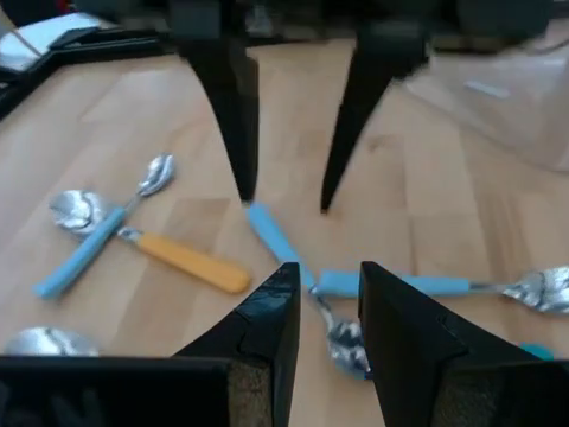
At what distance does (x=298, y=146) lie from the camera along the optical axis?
351mm

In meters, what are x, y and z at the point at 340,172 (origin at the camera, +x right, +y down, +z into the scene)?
(0.026, -0.019, 0.177)

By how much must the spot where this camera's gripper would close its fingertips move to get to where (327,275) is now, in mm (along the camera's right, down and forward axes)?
(15, 19, 134)

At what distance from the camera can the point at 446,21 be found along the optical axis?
138 mm

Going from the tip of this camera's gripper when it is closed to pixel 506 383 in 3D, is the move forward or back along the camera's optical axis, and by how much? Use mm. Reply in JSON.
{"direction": "back", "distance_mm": 66}

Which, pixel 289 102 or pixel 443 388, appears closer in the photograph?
pixel 443 388

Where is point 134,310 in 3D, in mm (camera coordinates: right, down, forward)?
(-102, 66, 262)

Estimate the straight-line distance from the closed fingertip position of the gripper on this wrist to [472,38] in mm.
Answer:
103

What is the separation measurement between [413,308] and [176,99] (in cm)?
43.7

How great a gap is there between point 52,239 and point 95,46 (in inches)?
14.26

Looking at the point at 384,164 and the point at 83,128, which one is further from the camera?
the point at 83,128

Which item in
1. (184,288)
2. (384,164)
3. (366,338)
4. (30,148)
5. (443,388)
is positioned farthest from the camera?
(30,148)

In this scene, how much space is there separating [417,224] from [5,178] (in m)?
0.413

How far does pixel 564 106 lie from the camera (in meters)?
0.326

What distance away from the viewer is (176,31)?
0.153 m

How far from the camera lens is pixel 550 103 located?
1.082 ft

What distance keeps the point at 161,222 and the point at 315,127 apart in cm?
16.6

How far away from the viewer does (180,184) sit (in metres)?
0.345

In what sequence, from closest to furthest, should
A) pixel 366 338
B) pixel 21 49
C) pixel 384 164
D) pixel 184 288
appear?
pixel 366 338 → pixel 184 288 → pixel 384 164 → pixel 21 49

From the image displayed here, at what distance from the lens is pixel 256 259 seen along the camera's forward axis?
27.3cm

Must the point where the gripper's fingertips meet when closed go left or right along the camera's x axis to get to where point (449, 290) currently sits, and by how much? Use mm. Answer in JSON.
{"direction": "right", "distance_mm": 86}

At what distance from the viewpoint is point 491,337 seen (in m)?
0.063

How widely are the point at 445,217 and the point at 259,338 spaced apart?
0.236m

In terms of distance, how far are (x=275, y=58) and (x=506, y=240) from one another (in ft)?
1.156

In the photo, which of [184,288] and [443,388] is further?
[184,288]

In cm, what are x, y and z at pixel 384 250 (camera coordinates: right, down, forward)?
(6.8, 2.5, 25.8)

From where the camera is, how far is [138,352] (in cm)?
23.9
